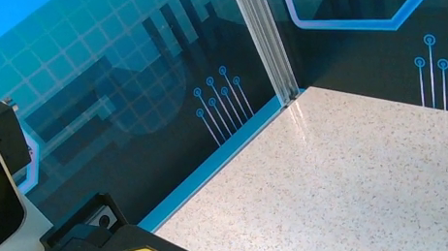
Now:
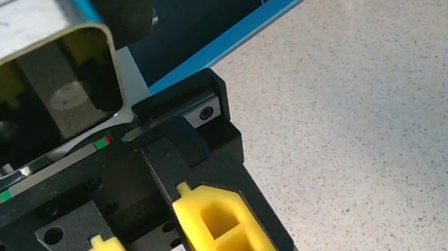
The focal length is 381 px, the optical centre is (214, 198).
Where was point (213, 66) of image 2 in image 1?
[180, 208]
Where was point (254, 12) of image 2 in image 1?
[213, 154]
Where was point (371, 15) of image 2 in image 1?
[316, 140]
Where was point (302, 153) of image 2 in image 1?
out of view
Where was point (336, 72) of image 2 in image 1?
[294, 194]
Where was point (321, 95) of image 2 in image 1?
[285, 218]
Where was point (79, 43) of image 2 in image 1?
moved
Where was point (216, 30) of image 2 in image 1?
[181, 175]
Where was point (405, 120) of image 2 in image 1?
[369, 228]
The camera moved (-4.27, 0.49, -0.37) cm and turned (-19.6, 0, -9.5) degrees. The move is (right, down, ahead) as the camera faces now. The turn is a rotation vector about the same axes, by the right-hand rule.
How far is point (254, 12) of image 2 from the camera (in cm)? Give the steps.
In image 1: (213, 154)
Lens distortion: small
Corrected for the turn = (213, 154) rotated by (19.6, 0, 9.5) degrees = (233, 12)
Parallax in x = 233 - 254 = -21 px
Pixels from centre = 233 - 214 = 19 px
Depth = (focal length * move right - pixels from centre * move ahead) / parallax = (381 * (-4.27) - 19 * (-0.37)) / (-21) = (-1626.87 - (-7.03)) / (-21) = -1619.84 / (-21) = 77.1 cm
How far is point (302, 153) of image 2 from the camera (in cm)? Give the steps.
In image 1: out of view, so can't triangulate
Depth ≈ 56.4 cm
